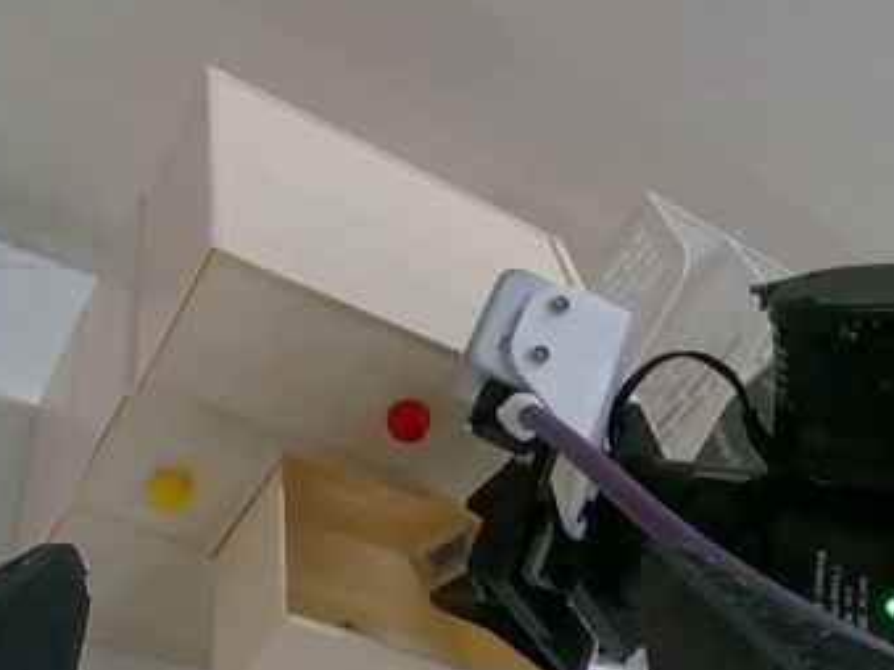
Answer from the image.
Question: which way from the red knob @ column 407, row 418 is the gripper in the image, left or right? Return JSON.
Answer: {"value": "left"}

Question: The yellow knob @ column 167, row 489 doesn't move. Which way, right or left, does the drawer box @ column 330, row 647 need to travel in the image to reach it? Return JSON.
Answer: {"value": "left"}

Question: Up or down: where is the yellow knob @ column 167, row 489 in the image relative to the drawer box @ column 330, row 647? Return JSON.
Answer: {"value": "up"}

Question: in the photo, does the drawer box @ column 330, row 647 have to go down or up to get to the red knob @ column 407, row 418? Return JSON.
Answer: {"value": "up"}

Question: If the gripper travels 30 centimeters the way it's pointing, do its fingertips pass the point level with the red knob @ column 407, row 418? Return JSON.
Answer: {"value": true}

